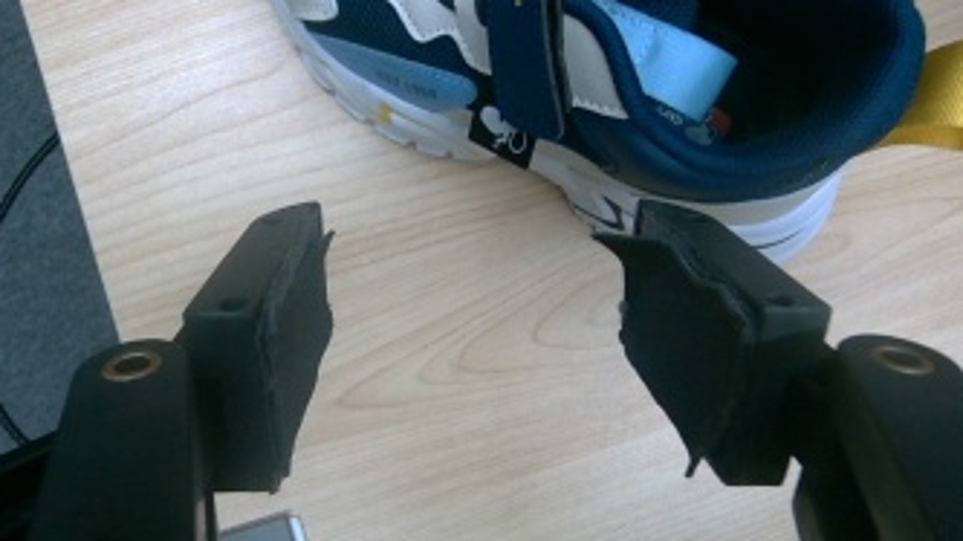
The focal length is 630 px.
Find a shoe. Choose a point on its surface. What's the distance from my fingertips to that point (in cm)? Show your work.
Where the fingertips would meet: pixel (464, 239), depth ≈ 10.8 cm
Shoe: pixel (623, 53), depth ≈ 15.1 cm
Ahead = object depth − fingertip depth = 15.1 − 10.8 = 4.3 cm
Right of the fingertips ≈ 4.0 cm
Down from the fingertips ≈ -4.7 cm
Total distance = √(ahead² + right² + down²) = √(4.3² + 4.0² + (-4.7)²) = 7.5 cm
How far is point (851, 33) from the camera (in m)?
0.15
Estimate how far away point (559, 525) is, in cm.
22.8
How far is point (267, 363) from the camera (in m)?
0.08
